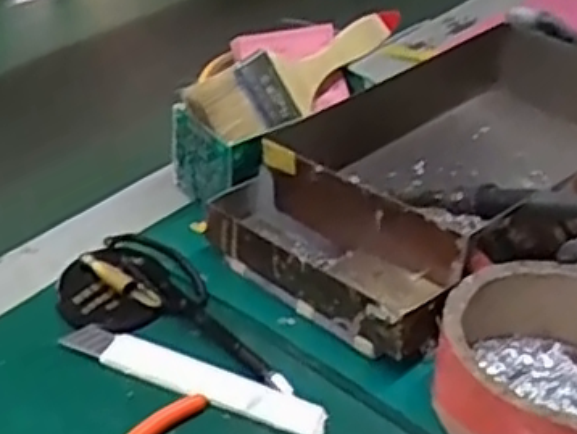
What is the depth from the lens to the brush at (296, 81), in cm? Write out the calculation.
Edge pixels: (183, 101), (399, 14)
Actual span across the line of sight ≈ 16.7 cm
Span in the image = √((399 - 183)² + (101 - 14)²) = 233 px
Focal length ≈ 910 px
Depth = focal length · actual span / span in the image = 910 · 16.7 / 233 = 65.2 cm
